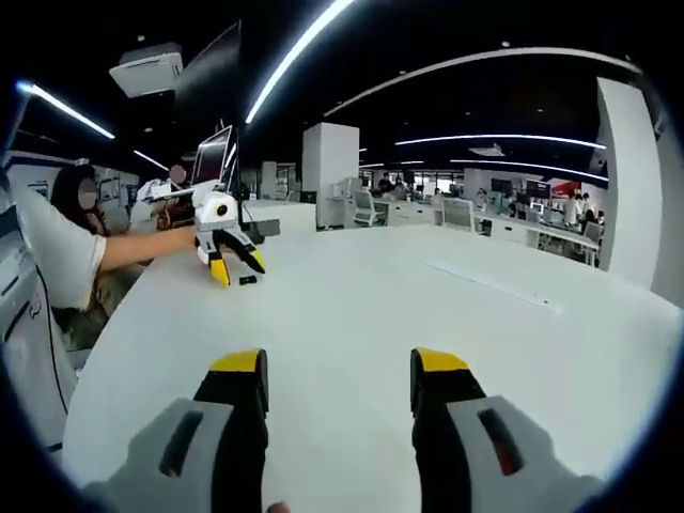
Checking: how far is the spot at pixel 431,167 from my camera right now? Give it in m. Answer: 4.85 m
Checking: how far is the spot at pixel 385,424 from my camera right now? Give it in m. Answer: 0.12 m
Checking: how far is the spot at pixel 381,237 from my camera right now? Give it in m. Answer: 0.80 m
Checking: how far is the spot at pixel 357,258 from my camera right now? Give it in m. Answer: 0.53 m
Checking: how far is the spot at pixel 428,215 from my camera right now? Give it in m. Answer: 2.63 m
